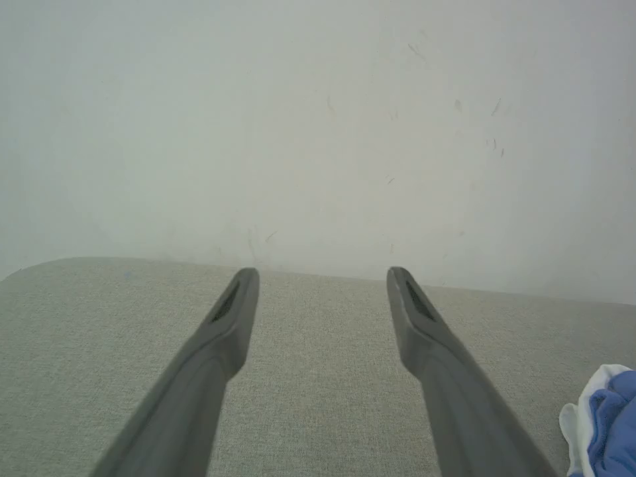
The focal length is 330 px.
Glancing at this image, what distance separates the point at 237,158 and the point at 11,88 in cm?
36.7

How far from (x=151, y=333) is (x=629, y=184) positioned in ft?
2.602

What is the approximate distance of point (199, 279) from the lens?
0.433 meters

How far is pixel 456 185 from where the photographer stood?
0.563 metres

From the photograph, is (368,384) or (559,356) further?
(559,356)

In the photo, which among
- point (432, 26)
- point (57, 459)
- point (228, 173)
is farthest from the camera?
point (228, 173)

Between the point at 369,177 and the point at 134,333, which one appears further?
the point at 369,177

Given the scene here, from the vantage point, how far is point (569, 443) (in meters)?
0.237

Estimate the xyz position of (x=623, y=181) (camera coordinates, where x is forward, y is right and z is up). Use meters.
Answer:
(0.551, 0.560, 0.105)

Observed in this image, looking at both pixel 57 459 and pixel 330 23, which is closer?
pixel 57 459

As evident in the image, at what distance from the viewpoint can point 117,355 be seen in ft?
0.958

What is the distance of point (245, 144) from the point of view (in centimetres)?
54.1

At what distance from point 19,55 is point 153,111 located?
212 millimetres

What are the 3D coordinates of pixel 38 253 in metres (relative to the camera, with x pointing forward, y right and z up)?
(0.641, -0.541, -0.029)

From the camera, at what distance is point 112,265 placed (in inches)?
17.98

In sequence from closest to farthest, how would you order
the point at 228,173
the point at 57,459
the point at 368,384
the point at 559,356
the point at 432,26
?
the point at 57,459 < the point at 368,384 < the point at 559,356 < the point at 432,26 < the point at 228,173

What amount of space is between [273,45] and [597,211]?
0.648m

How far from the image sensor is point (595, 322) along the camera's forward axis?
1.367 ft

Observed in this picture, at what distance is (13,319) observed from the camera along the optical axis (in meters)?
0.334

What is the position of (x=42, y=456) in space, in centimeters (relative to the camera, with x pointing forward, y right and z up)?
(20.9, -17.7, -14.0)

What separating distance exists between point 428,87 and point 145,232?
555 mm

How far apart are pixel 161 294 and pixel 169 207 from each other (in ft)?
0.829

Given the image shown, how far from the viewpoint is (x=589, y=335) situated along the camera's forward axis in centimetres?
38.4
